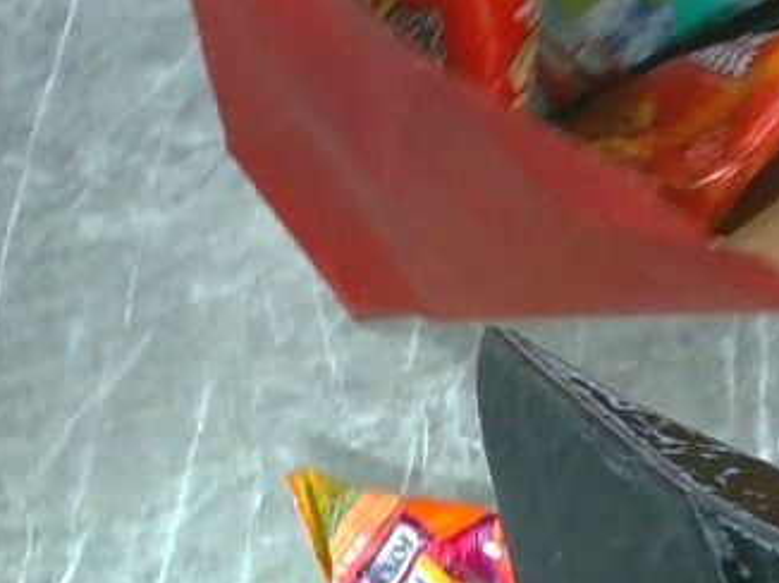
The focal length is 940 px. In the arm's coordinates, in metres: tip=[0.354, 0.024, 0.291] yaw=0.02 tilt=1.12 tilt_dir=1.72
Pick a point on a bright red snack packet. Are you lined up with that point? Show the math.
Bright red snack packet: at (710, 118)
Going straight down, the gripper lands at: (433, 419)
Error right in the image ≈ 0.096 m
Error up in the image ≈ 0.077 m
Image right, in the arm's axes = (cos(yaw), sin(yaw)) = (cos(0.02), sin(0.02)) = (1.000, 0.020)
Image up, in the arm's axes = (-sin(yaw), cos(yaw)) = (-0.020, 1.000)
Move = error right × image right + error up × image up = 0.096 × (1.000, 0.020) + 0.077 × (-0.020, 1.000) = (0.094, 0.079) m
New position = tip + move = (0.354, 0.024) + (0.094, 0.079) = (0.448, 0.103) m
Distance to move = √(0.094² + 0.079²) = 0.123 m
Lined up (within 0.02 m)? 0.123 ≥ 0.02, so no
